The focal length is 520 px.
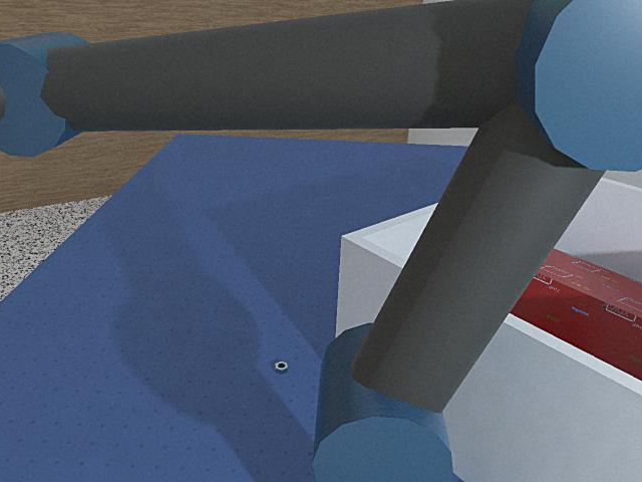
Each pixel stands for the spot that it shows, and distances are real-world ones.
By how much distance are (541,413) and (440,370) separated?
156 millimetres

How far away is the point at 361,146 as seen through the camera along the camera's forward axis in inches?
54.82

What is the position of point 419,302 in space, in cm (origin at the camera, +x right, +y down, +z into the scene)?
(4.9, 3.1, 26.1)

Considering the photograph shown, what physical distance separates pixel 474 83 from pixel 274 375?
425 mm

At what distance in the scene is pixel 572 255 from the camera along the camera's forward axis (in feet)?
2.344

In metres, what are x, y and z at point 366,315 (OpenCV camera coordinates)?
(0.044, 0.072, 0.502)

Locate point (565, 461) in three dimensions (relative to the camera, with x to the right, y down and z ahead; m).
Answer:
(0.173, 0.156, 0.371)

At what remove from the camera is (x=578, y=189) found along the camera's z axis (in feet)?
0.736

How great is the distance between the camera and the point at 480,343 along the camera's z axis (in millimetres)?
266

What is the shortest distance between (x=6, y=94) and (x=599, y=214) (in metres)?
0.674

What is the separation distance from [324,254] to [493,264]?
1.950 feet

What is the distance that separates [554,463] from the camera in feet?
1.242

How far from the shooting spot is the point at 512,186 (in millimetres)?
226

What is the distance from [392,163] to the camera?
1.269 metres

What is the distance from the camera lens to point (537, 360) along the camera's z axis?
1.204ft

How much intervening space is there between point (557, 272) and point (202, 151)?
936mm

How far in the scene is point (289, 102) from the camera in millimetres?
270

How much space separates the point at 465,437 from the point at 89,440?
339 mm
